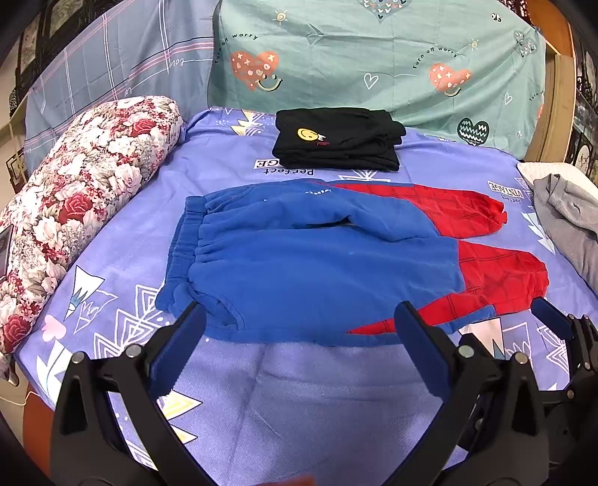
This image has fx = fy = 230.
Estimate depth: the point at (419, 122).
0.579 m
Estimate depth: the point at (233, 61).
0.517 m
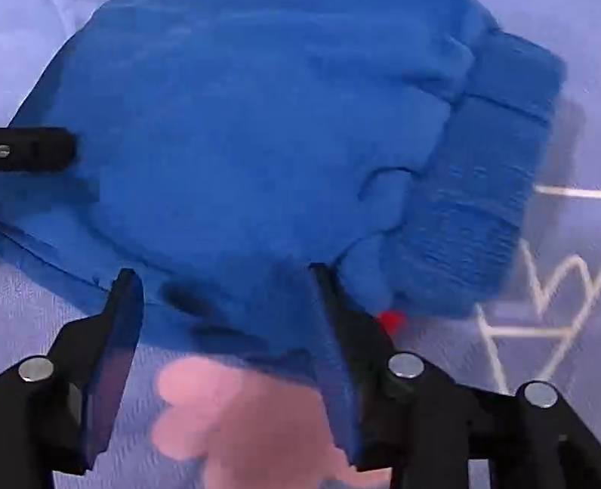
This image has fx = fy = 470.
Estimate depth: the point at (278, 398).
0.143 m
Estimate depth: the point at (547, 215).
0.158 m
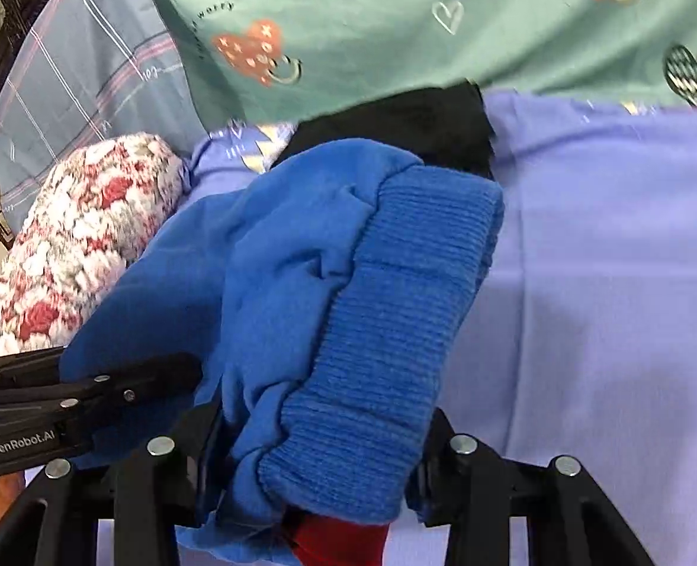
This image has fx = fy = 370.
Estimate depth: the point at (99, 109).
0.655 m
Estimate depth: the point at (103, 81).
0.613 m
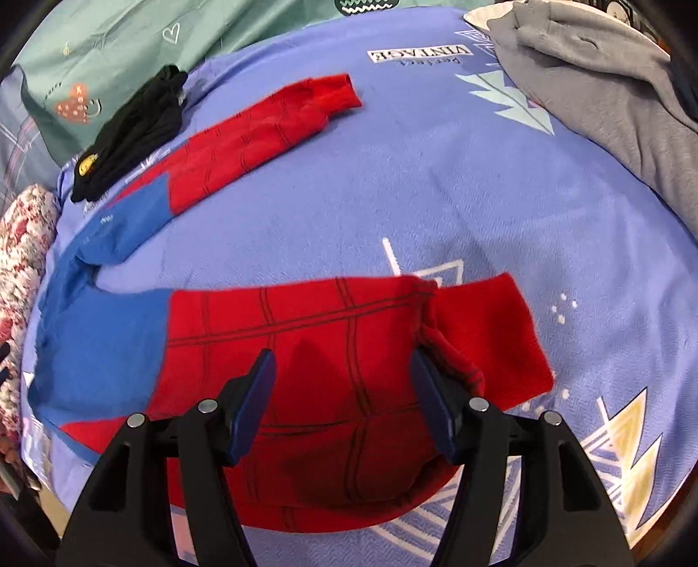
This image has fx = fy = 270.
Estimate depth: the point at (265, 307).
0.157 m
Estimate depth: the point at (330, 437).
0.114 m
